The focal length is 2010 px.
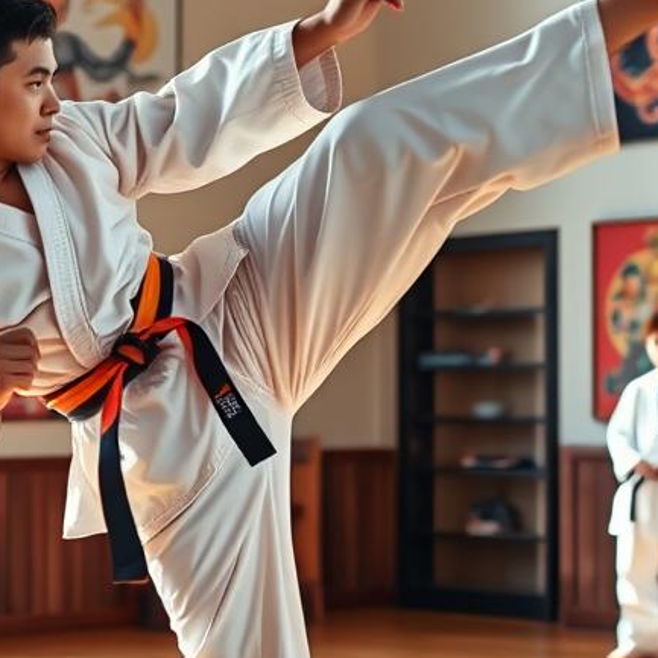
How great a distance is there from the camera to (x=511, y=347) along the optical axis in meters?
9.01

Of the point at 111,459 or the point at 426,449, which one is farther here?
the point at 426,449

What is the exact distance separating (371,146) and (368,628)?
5.89 m

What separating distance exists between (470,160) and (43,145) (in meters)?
0.57

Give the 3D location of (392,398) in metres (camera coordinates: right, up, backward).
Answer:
(0.30, -0.32, -9.30)

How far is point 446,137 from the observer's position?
2.66 m

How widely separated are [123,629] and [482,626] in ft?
4.95

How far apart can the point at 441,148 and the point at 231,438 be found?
1.57 ft

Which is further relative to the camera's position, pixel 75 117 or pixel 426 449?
pixel 426 449

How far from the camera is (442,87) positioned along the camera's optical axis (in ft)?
8.83

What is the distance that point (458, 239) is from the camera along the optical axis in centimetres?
905

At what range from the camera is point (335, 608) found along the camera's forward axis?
9067 mm

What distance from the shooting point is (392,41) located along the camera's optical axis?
30.6ft

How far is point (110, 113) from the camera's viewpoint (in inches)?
114

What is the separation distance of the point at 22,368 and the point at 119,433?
12.0 inches

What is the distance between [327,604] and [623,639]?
2.04 metres

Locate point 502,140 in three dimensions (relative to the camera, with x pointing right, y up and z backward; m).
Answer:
(0.23, 0.25, -2.67)

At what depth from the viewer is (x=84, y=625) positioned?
27.3 ft

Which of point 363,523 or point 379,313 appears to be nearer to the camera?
point 379,313

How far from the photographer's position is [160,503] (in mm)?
2698

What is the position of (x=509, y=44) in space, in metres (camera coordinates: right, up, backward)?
(0.24, 0.38, -2.74)
